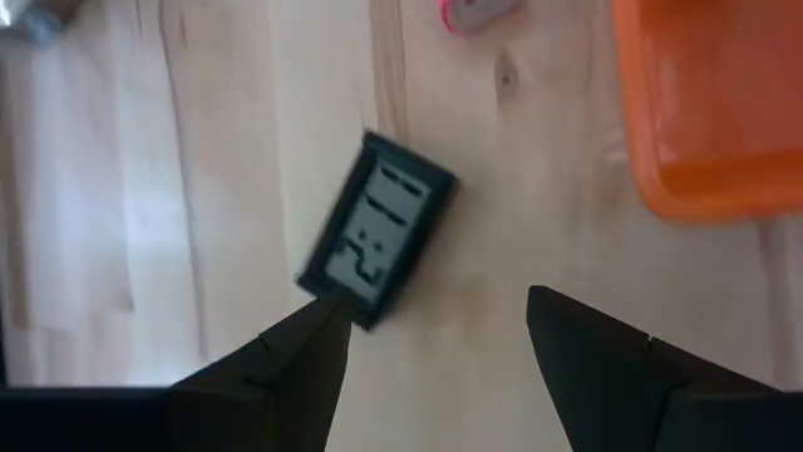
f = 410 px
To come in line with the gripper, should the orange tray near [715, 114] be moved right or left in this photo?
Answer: left
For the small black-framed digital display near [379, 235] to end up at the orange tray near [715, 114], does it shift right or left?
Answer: right
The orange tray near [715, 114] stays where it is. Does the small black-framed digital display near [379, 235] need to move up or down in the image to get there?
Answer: up
